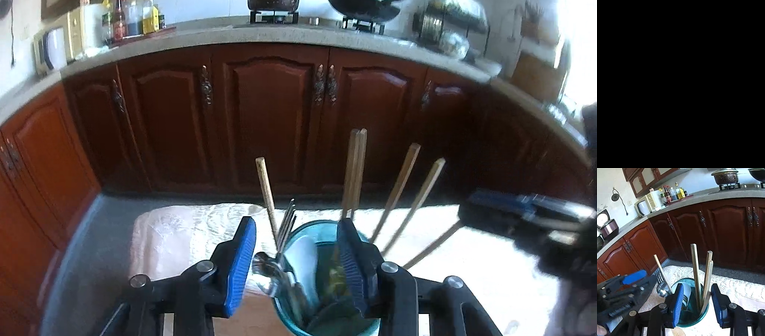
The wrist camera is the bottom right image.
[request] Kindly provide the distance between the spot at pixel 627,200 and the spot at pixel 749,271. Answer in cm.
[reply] 203.9cm
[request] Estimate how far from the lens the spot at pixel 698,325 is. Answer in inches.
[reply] 9.6in
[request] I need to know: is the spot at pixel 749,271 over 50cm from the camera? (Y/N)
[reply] Y
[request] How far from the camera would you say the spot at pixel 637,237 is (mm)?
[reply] 1160mm
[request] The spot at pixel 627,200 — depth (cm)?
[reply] 141.3cm
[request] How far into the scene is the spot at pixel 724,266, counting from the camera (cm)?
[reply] 97.6cm
